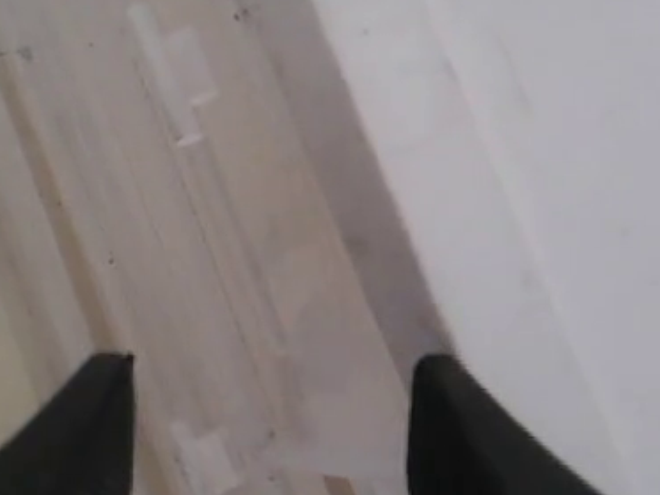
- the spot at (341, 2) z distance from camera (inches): 5
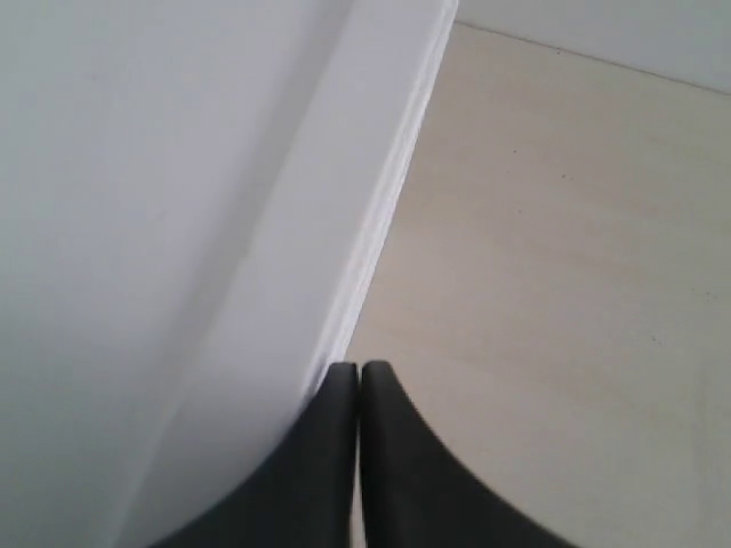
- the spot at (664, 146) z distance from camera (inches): 15
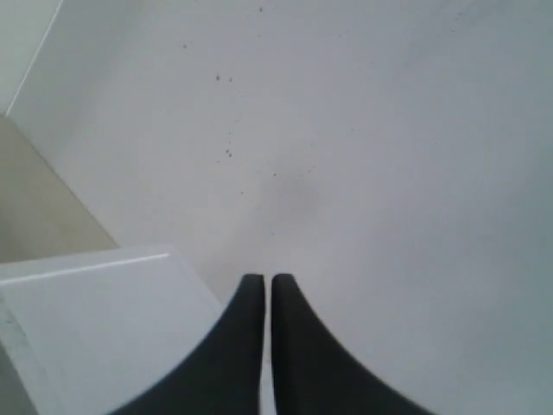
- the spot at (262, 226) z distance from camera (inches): 28
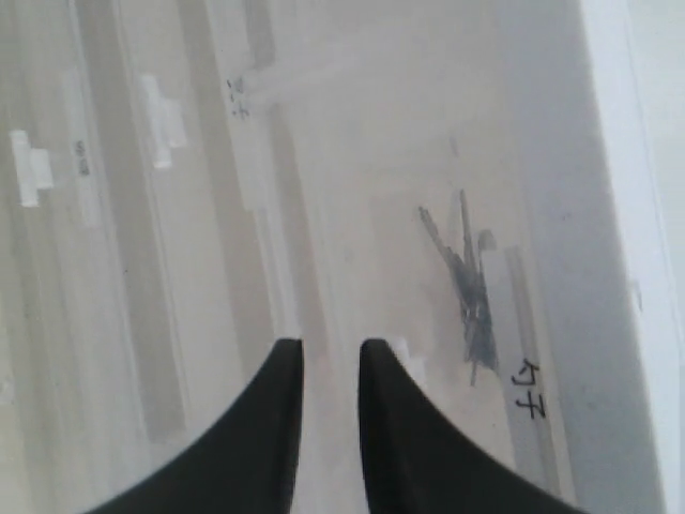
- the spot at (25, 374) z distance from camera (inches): 9
